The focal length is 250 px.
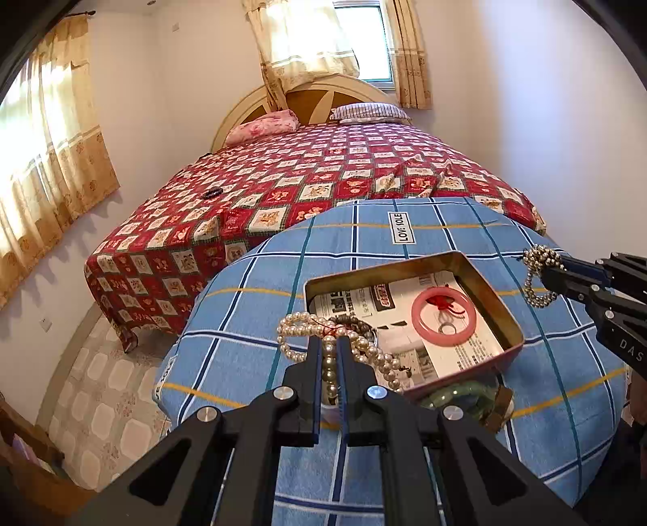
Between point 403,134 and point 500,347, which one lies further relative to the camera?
point 403,134

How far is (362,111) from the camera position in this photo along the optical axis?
5.510 ft

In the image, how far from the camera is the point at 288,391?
74 millimetres

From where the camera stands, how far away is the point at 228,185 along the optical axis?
0.842m

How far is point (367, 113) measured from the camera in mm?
1669

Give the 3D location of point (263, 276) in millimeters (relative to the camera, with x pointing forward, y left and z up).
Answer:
(353, 91, 3)

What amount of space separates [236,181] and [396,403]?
3.182ft

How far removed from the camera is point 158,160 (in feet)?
6.287

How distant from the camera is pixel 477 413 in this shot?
163 mm

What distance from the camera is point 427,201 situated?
46.3 cm

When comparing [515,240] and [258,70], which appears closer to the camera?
[515,240]

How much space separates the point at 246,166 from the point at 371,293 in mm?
972

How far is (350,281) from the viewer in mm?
294

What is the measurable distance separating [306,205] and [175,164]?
8.434 feet

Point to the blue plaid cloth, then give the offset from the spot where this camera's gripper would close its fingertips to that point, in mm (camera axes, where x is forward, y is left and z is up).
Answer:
(259,283), offset (214, 95, 28)

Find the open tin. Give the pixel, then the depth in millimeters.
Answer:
(491, 293), 229 millimeters

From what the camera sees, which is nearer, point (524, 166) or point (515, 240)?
point (515, 240)

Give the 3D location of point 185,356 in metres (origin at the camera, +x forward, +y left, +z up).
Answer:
(0.259, 0.173, -0.096)

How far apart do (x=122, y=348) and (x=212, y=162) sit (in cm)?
130.3
